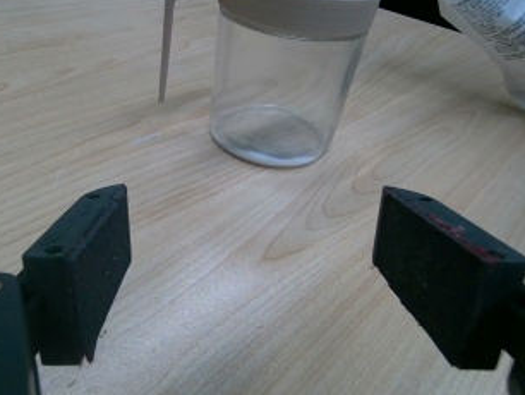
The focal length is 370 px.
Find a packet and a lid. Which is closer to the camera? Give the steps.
Packet: pixel (517, 18), depth ≈ 26.4 cm
Lid: pixel (311, 11), depth ≈ 15.9 cm
Comparison: 15.9 < 26.4
Answer: lid
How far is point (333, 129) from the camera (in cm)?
21.9
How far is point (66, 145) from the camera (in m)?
0.216
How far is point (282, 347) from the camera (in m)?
0.135
